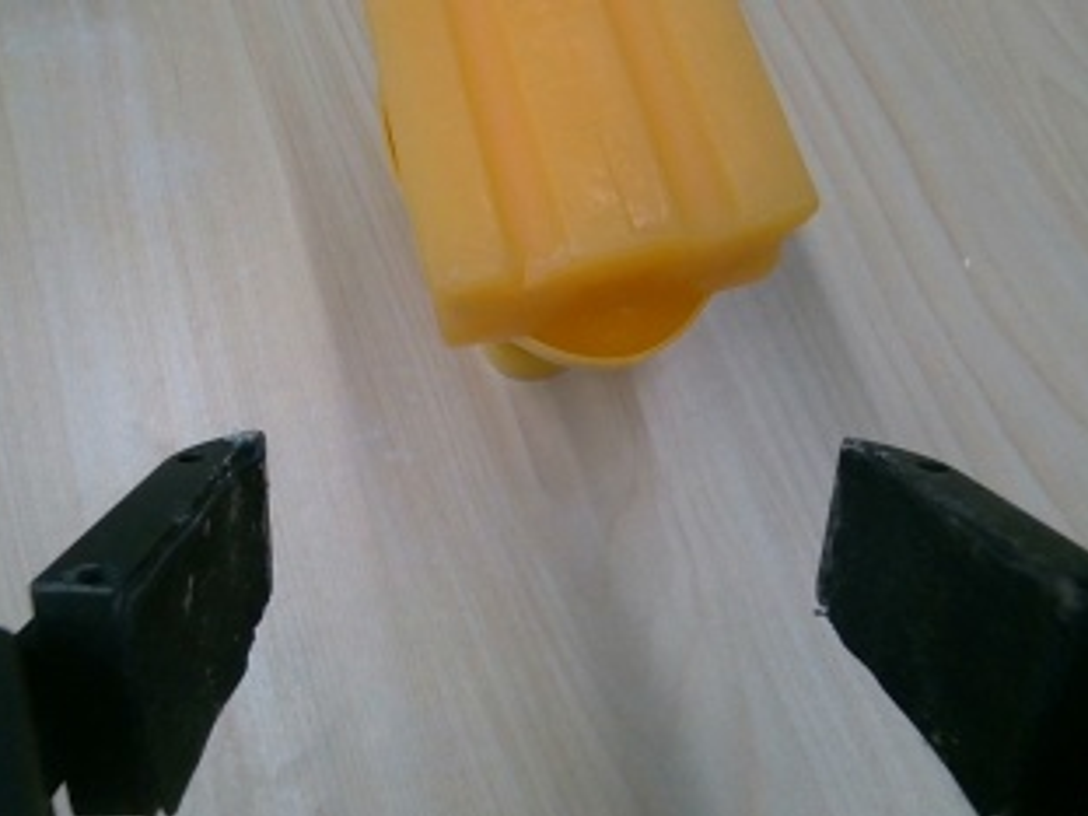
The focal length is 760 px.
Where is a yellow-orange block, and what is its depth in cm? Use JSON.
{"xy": [610, 190], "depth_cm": 13.5}
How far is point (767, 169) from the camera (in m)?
0.136
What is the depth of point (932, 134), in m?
0.233
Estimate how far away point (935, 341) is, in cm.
21.5
